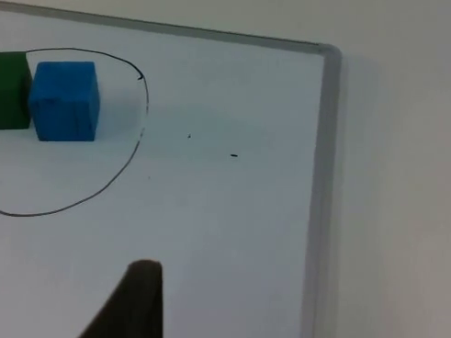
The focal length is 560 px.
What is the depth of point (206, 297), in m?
0.394
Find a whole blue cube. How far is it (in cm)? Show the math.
Position in the image: (63, 99)
Opposite edges: (64, 61), (64, 140)
Apparent span = 140 - 61 = 79 px
True span ≈ 6.8 cm
Distance from the camera = focal length · true span / apparent span = 560 · 6.8 / 79 = 48.2 cm
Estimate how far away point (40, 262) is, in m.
0.413
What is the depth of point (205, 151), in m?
0.485
